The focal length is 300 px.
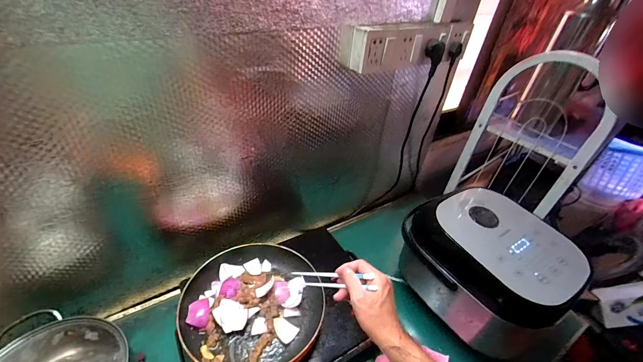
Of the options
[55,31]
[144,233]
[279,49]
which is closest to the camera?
[55,31]

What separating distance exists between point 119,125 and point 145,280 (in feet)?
1.454

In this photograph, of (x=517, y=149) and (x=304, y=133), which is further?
(x=517, y=149)

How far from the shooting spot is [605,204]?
5.240ft

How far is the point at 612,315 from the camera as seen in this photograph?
1.296 metres

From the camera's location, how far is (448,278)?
62.9cm

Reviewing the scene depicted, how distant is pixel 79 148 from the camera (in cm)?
81.7

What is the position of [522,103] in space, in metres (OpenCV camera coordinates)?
(0.624, -0.241, 0.929)

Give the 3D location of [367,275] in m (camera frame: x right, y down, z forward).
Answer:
(0.071, 0.147, 0.466)

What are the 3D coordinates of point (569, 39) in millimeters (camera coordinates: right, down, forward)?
(685, -392, 829)

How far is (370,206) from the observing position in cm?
105.9

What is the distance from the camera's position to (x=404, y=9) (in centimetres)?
67.3

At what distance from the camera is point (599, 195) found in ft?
4.809

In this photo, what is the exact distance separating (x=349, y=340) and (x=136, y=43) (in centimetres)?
64.4

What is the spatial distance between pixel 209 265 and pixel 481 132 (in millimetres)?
897

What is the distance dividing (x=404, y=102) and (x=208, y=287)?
68.9 cm

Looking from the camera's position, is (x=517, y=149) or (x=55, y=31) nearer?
(x=55, y=31)

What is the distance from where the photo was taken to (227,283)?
0.668 meters

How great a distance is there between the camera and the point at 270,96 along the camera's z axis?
599 millimetres

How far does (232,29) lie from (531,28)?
1.075m

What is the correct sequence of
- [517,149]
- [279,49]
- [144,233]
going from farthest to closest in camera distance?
[517,149] → [144,233] → [279,49]

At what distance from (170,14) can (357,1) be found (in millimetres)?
348

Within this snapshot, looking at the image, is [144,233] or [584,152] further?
[584,152]
